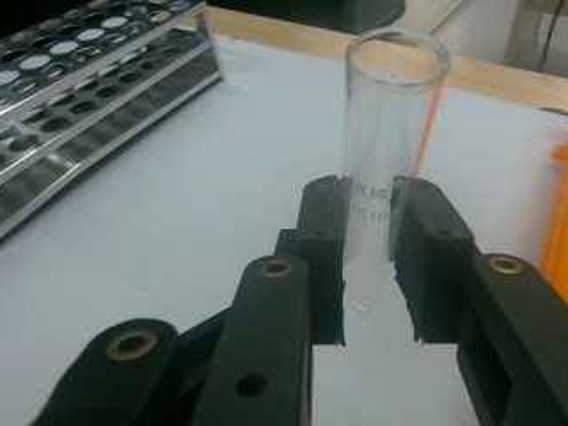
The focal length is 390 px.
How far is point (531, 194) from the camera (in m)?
0.261
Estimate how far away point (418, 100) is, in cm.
6.9
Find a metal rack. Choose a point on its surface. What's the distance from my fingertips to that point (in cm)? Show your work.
Where the fingertips would meet: at (370, 235), depth ≈ 11.2 cm
Metal rack: at (118, 36), depth ≈ 29.0 cm
Forward = object depth - fingertip depth = 29.0 - 11.2 = 17.8 cm
Right of the fingertips ≈ -17.7 cm
Down from the fingertips ≈ -14.0 cm
Distance = sqrt(forward^2 + right^2 + down^2) = sqrt(17.8^2 + (-17.7)^2 + (-14.0)^2) = 28.7 cm
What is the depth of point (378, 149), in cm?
7.7
